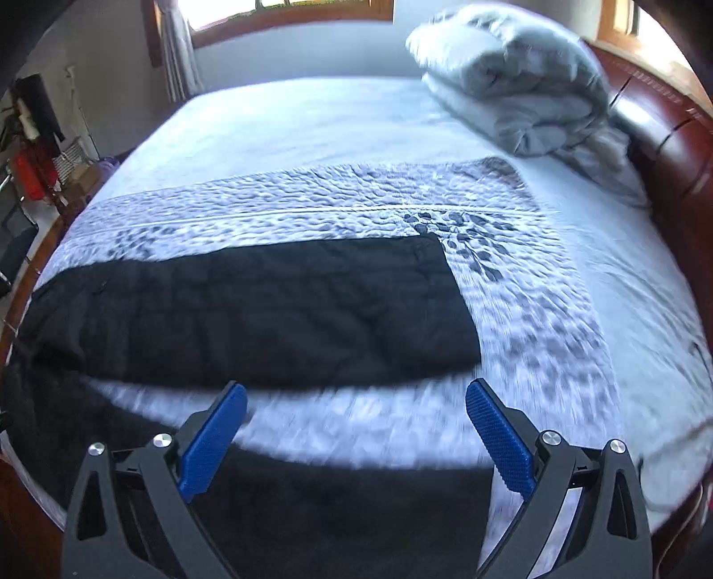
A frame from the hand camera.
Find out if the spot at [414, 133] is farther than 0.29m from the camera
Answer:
Yes.
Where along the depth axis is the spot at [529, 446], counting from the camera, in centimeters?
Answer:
Somewhere near 6.6cm.
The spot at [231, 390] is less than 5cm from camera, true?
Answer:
No.
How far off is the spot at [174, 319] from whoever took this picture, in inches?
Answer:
Somewhere near 11.7in.
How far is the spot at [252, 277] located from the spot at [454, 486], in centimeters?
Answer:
Straight line: 33.2cm.
